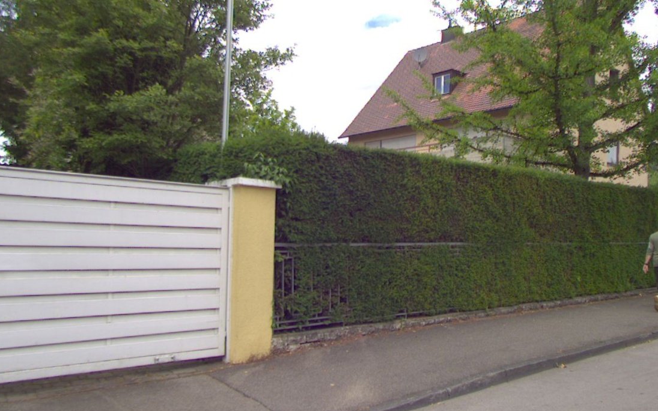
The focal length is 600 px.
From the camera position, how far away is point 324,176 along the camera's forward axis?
7.36 metres

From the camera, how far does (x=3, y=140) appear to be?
54.3 feet

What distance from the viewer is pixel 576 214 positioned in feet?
37.7

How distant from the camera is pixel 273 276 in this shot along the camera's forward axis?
6.85 metres

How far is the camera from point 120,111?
865 centimetres

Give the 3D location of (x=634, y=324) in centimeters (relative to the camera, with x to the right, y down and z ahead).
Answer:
(467, 176, 912)

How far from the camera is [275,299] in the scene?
6925 mm

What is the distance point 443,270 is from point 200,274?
13.2ft

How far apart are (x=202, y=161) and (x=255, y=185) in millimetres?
1464

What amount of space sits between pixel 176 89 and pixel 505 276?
19.6ft

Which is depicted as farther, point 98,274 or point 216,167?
point 216,167

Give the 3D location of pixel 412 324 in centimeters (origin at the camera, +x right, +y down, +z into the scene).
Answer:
(117, 161, 834)

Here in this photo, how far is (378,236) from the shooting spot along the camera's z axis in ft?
26.4

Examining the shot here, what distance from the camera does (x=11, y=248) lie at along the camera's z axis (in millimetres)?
5195

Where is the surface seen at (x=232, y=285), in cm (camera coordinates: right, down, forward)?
(-108, 86, 667)

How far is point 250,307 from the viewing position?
6635 millimetres

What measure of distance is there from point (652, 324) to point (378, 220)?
191 inches

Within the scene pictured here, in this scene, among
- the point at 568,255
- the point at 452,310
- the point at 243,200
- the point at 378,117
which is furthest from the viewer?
the point at 378,117

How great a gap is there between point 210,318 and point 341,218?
6.88ft

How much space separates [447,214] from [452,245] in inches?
20.6

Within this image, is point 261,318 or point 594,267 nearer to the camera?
point 261,318

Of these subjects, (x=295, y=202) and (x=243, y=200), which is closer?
(x=243, y=200)

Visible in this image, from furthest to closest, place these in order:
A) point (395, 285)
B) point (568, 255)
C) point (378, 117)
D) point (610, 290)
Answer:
point (378, 117)
point (610, 290)
point (568, 255)
point (395, 285)
